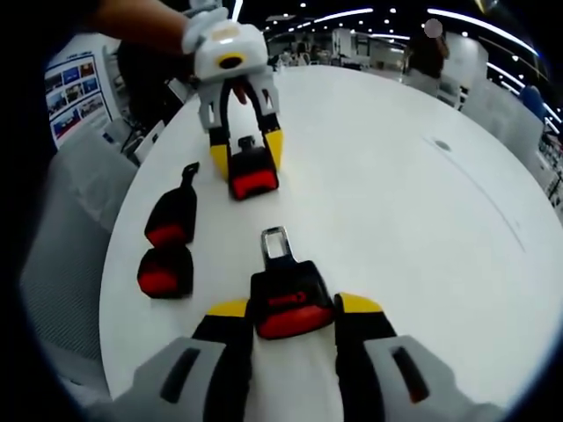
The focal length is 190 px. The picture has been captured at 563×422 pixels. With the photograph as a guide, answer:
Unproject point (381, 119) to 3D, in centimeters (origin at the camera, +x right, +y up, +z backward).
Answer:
(19.8, 20.7, -31.9)

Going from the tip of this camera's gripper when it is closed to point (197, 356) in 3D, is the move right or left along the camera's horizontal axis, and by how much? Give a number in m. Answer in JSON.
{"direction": "left", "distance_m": 0.037}

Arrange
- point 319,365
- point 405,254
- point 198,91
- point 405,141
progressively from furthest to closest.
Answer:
point 405,141 → point 198,91 → point 405,254 → point 319,365

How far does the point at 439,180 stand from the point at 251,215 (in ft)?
0.82

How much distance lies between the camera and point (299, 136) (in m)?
0.28

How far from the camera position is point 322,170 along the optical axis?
8.54 inches

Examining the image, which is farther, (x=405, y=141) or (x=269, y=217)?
(x=405, y=141)

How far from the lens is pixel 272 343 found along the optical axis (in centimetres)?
10.7

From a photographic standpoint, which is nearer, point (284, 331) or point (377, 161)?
point (284, 331)

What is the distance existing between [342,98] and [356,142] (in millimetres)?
275

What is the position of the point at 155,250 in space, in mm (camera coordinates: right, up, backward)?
(-121, -31, -136)

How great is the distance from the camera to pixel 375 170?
0.21 meters

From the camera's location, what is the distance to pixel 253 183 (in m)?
0.19

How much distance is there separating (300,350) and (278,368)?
0.068 feet

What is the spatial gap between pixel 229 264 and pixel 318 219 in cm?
9.1

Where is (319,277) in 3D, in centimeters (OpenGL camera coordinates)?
(2.1, -4.0, -11.7)

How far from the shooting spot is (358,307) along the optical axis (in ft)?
0.28

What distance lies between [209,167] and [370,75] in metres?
1.17

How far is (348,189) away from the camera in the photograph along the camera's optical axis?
0.631 feet

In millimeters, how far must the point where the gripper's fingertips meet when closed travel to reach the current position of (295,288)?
23

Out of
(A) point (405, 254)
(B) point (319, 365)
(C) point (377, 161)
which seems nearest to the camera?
(B) point (319, 365)

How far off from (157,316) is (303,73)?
3.915 feet

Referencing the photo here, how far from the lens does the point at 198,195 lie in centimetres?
21.4

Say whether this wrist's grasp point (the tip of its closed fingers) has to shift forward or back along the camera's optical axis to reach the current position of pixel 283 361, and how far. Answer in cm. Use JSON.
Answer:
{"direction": "back", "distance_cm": 2.8}

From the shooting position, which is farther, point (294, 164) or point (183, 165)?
point (183, 165)

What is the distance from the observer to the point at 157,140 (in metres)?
0.41

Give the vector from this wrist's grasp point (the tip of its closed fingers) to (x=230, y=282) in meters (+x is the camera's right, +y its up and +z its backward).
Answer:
(-0.051, 0.007, -0.015)
